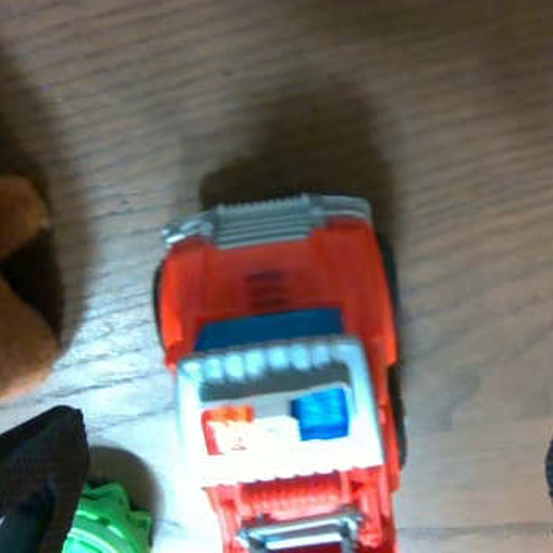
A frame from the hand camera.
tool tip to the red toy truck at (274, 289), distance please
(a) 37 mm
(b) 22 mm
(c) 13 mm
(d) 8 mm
a
